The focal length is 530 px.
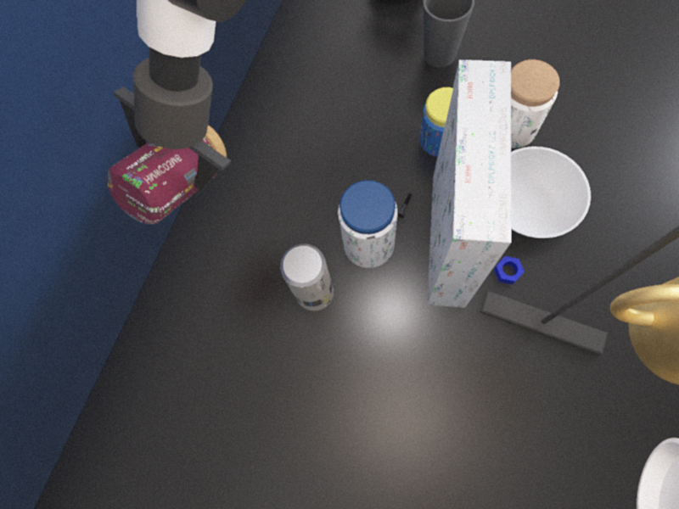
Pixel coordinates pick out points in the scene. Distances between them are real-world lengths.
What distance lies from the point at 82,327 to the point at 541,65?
89.6 cm

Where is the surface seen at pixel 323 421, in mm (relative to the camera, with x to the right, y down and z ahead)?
(-20, 216, 690)

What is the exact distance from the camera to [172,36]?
40.2cm

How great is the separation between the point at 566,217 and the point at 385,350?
312mm

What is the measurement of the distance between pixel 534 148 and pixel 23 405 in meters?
0.924

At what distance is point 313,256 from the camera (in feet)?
2.037

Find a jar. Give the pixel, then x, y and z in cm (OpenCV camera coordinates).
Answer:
[367, 223], at (3.3, -3.6, 62.0)

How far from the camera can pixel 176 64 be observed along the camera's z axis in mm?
431

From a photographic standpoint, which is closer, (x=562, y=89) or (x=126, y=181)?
(x=126, y=181)

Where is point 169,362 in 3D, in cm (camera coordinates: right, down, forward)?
(-23.2, 14.8, 72.8)

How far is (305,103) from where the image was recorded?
2.775 feet

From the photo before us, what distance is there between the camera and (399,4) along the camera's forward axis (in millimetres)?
895

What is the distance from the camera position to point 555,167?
75.8cm

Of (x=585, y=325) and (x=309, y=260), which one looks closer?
(x=309, y=260)

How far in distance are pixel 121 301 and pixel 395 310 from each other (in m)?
0.651

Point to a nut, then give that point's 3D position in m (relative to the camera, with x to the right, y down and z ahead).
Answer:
[513,265], at (0.239, 0.015, 0.730)

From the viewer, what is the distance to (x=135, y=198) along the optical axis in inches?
20.35

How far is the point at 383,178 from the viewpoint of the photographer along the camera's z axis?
2.608 ft

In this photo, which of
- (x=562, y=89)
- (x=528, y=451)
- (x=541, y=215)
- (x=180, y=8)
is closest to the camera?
(x=180, y=8)
